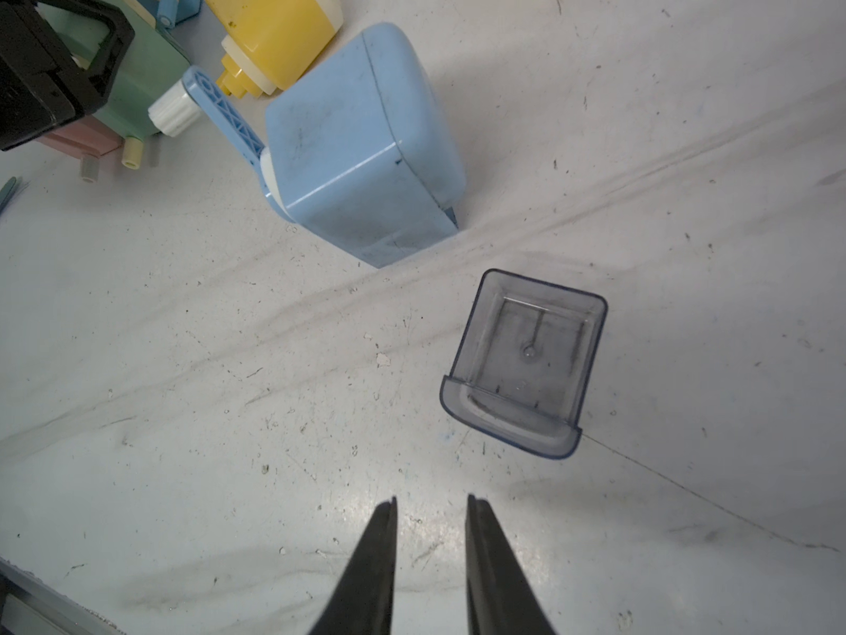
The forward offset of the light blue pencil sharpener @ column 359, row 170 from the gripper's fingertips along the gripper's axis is 70 mm.
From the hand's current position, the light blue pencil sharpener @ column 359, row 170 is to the left.
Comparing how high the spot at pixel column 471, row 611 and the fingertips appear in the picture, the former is lower.
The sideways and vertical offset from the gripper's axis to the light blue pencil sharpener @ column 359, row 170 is 26 mm left and 75 mm up.
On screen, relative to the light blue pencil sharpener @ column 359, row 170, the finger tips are lower.
